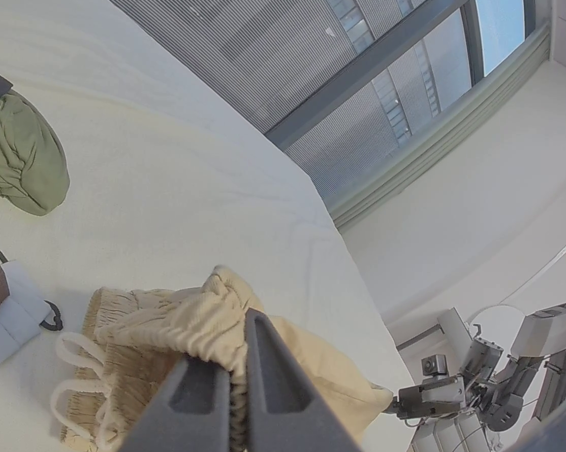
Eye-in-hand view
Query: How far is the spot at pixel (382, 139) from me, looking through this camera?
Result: about 185.1 centimeters
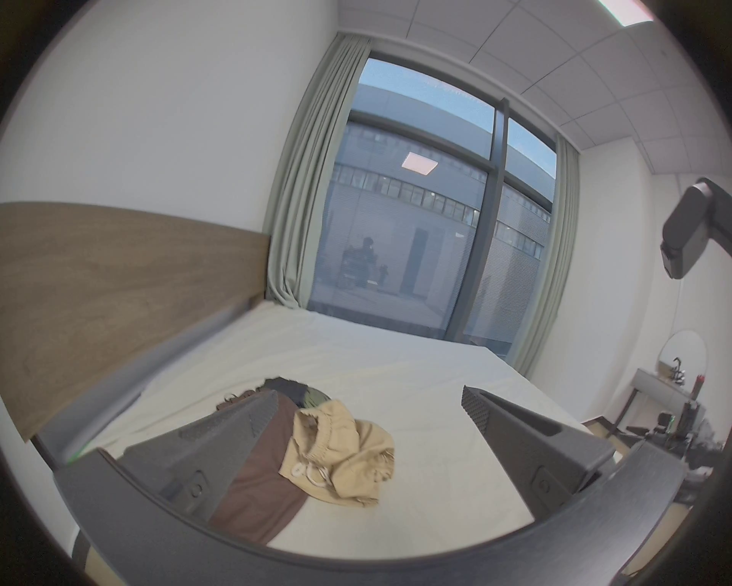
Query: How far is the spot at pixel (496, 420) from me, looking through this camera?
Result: about 6.1 centimeters
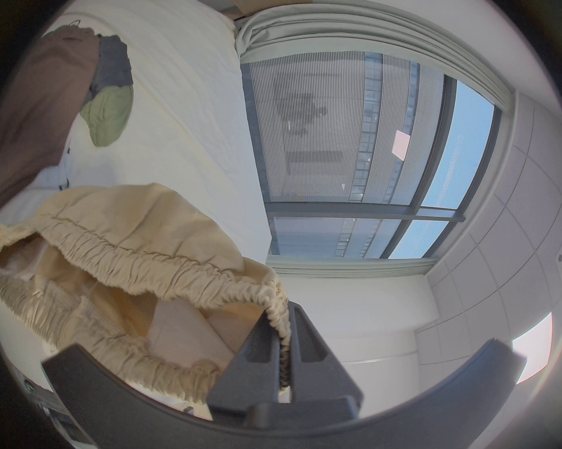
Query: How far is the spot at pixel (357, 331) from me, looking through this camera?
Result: about 159.6 centimeters
